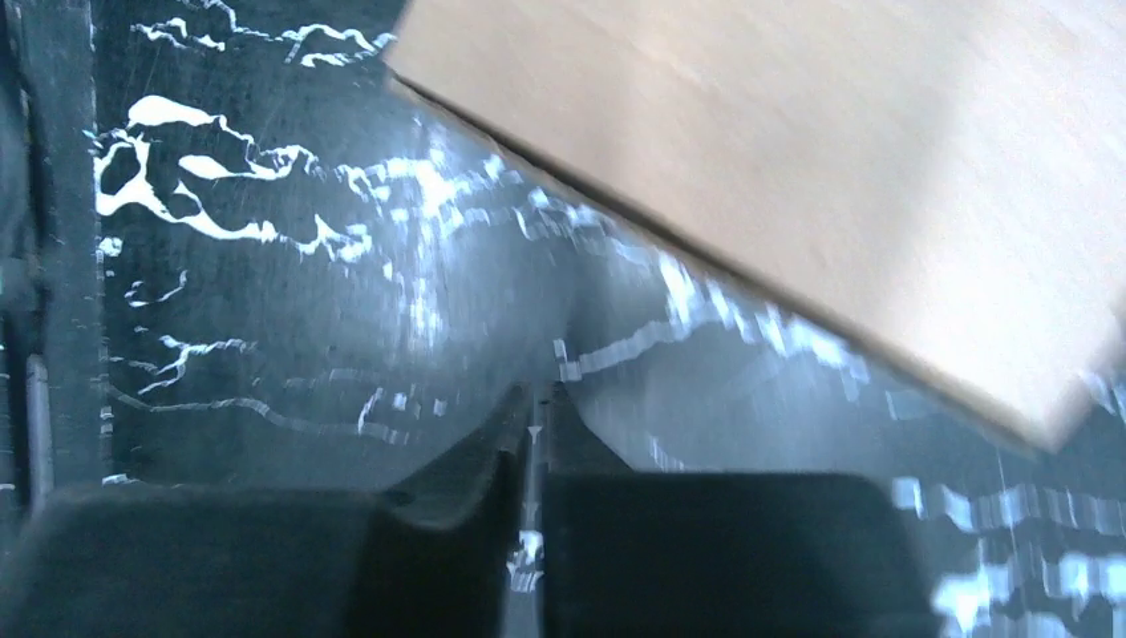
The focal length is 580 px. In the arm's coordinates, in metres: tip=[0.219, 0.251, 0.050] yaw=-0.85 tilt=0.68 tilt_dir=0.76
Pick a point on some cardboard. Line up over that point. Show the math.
Cardboard: pixel (866, 146)
Going straight down, the gripper lands at: (542, 352)
Gap right in the picture ≈ 0.075 m
Gap up in the picture ≈ 0.061 m
Picture right, in the arm's axes = (cos(yaw), sin(yaw)) = (cos(-0.85), sin(-0.85)) = (0.660, -0.751)
Picture up, in the arm's axes = (-sin(yaw), cos(yaw)) = (0.751, 0.660)
Move = gap right * picture right + gap up * picture up = 0.075 * (0.660, -0.751) + 0.061 * (0.751, 0.660) = (0.095, -0.016) m
Goal = tip + move = (0.219, 0.251) + (0.095, -0.016) = (0.314, 0.235) m
Distance to move = sqrt(0.095^2 + (-0.016)^2) = 0.096 m
Lined up before moving (within 0.02 m)? 0.096 >= 0.02, so no
